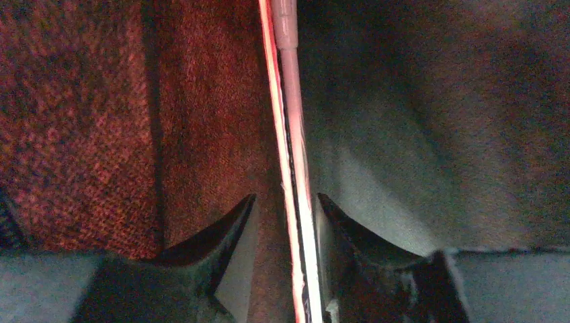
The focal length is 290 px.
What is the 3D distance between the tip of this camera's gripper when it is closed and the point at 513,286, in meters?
0.121

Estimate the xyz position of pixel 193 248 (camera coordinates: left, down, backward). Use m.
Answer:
(0.027, 0.024, -0.082)

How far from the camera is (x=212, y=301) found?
0.221ft

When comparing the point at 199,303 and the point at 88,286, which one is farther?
the point at 199,303

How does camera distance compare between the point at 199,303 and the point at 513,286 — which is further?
the point at 199,303

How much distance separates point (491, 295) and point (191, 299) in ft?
0.157

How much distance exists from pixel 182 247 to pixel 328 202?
0.221 ft

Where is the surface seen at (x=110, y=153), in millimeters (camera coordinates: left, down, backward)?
(69, -5, -112)

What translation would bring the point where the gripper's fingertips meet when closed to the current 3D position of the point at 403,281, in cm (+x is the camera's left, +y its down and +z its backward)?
(-1.9, 0.0, 10.4)

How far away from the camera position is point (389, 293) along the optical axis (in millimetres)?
50

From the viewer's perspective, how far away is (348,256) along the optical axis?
0.251 feet

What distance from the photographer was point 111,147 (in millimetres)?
113

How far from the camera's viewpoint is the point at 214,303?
0.224 ft

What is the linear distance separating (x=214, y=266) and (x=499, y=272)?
5.8cm

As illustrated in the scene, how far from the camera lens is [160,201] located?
129 millimetres

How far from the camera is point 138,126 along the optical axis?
0.121 metres

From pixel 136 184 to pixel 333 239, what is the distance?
0.084 m

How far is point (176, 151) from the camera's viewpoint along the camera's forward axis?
0.450ft

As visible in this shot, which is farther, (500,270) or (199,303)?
(199,303)

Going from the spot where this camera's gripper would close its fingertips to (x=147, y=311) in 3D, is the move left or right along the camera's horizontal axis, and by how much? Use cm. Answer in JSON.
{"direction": "left", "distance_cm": 2.1}

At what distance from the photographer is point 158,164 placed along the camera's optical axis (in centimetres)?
12.9

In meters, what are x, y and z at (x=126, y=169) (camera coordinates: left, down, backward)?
(0.066, 0.002, -0.117)
